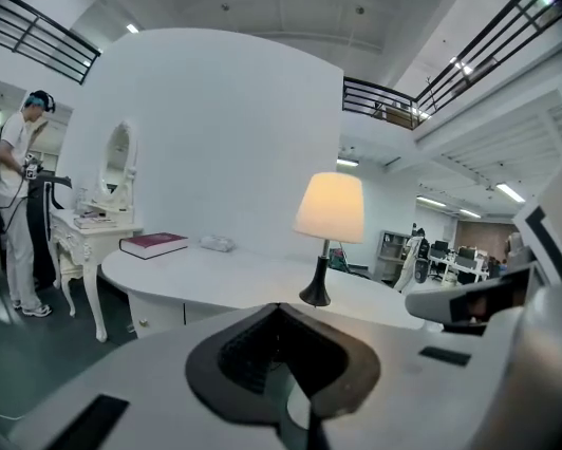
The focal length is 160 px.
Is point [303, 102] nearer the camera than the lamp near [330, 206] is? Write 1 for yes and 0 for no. 0
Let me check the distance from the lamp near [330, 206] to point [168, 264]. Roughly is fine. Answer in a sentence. Going straight from the lamp near [330, 206] to point [168, 264] covers 0.58 metres.
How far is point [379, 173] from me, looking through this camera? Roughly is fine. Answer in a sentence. From where the picture was taken, point [379, 173] is about 3.40 metres away.
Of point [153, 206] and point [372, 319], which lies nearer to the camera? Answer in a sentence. Comparing how far point [153, 206] and point [372, 319] are from the camera, the nearer is point [372, 319].
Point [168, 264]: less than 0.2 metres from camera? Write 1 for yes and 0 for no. 0
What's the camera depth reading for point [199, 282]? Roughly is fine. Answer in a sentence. Point [199, 282] appears at a camera distance of 0.44 metres.
